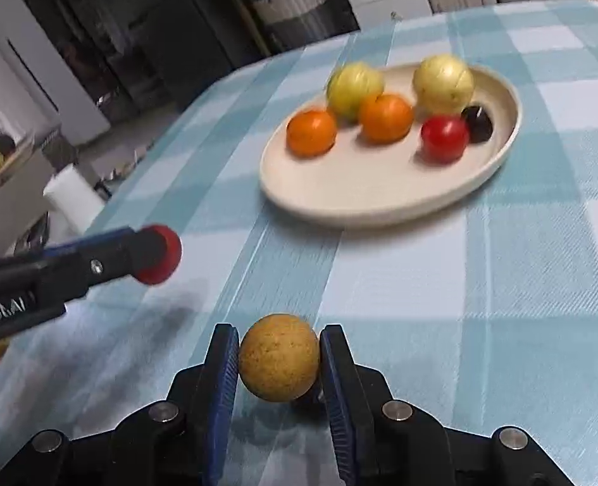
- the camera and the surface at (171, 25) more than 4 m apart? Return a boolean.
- false
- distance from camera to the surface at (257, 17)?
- 1.87 m
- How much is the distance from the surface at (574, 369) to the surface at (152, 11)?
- 2.41 m
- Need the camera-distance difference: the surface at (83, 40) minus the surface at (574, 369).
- 2.12 m
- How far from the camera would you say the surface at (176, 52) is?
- 2.04 m
